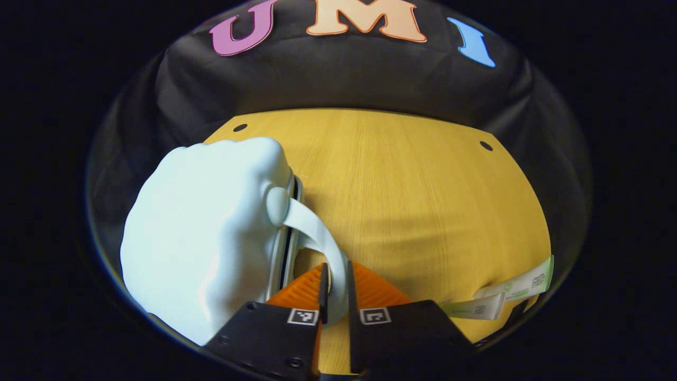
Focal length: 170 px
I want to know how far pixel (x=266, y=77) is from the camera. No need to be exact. 40 cm
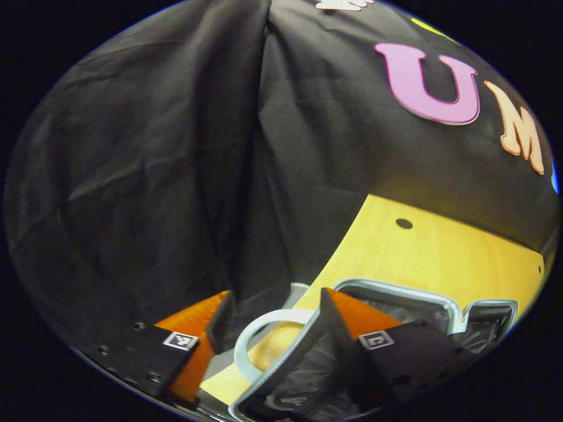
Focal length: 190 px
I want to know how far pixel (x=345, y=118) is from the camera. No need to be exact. 48 cm
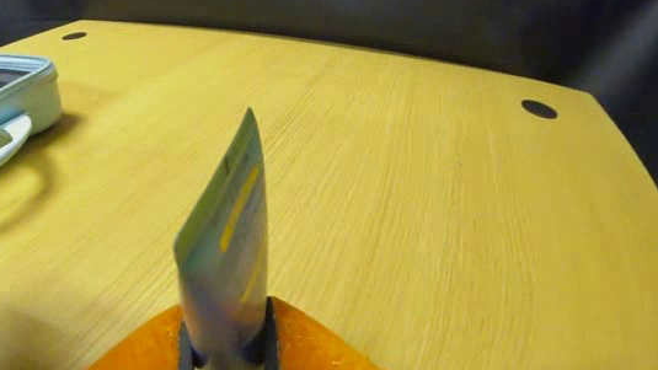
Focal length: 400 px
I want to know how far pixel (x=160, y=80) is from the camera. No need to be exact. 48 cm
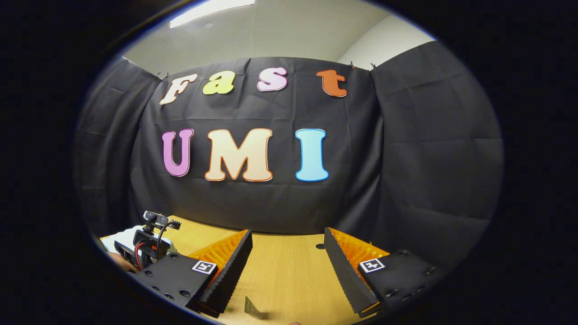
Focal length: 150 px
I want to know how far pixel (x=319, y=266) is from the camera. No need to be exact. 44 cm
